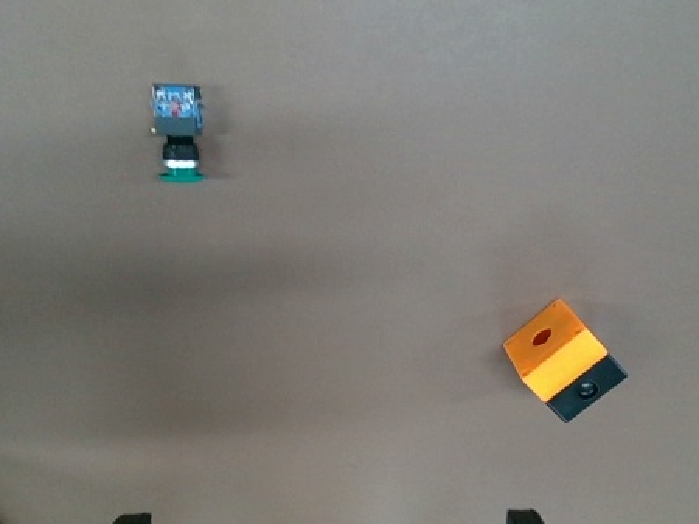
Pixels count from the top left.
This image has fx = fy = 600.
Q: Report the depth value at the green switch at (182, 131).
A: 19.9 inches.
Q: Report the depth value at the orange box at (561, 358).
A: 20.2 inches.
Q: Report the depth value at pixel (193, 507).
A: 25.8 inches.
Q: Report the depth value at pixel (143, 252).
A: 22.4 inches.
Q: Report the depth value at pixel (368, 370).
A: 23.7 inches.
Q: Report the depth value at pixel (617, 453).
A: 24.8 inches.
